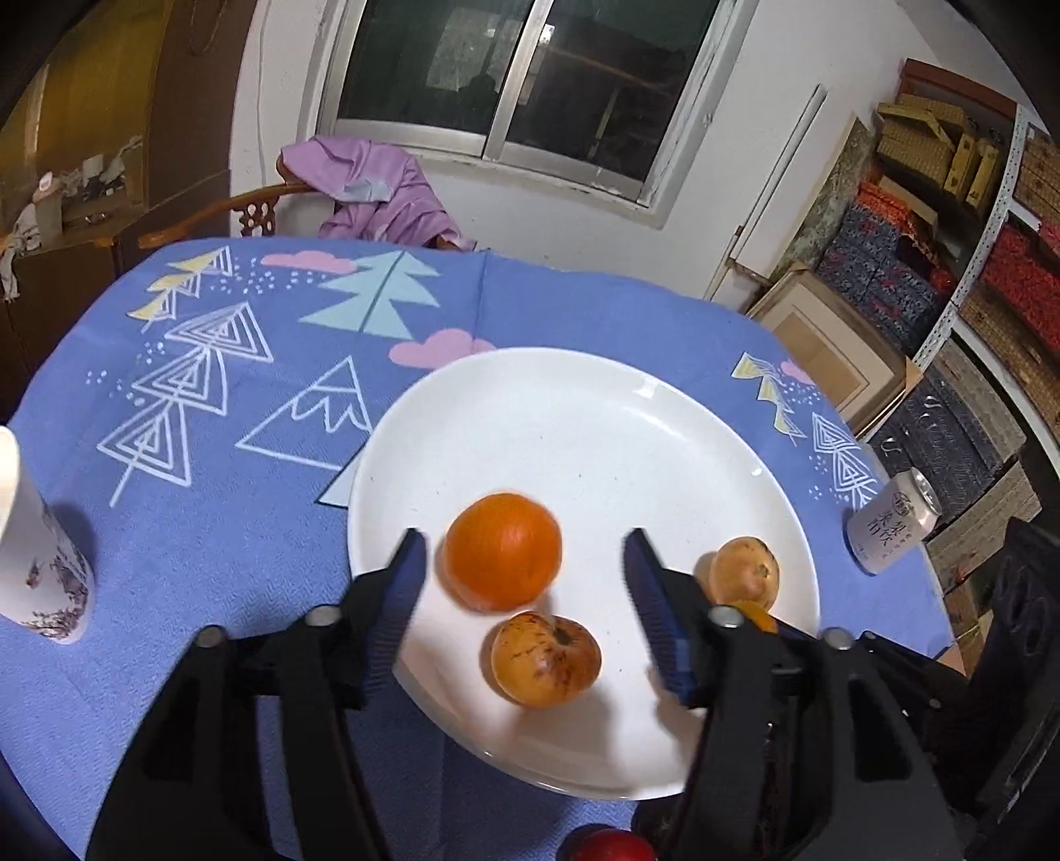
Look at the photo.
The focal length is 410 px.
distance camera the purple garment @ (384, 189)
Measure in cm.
72.3 centimetres.
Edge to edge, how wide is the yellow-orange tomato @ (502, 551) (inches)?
1.8 inches.
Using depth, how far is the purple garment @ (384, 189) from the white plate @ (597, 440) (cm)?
78.7 centimetres.
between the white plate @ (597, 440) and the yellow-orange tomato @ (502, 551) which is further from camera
The white plate.
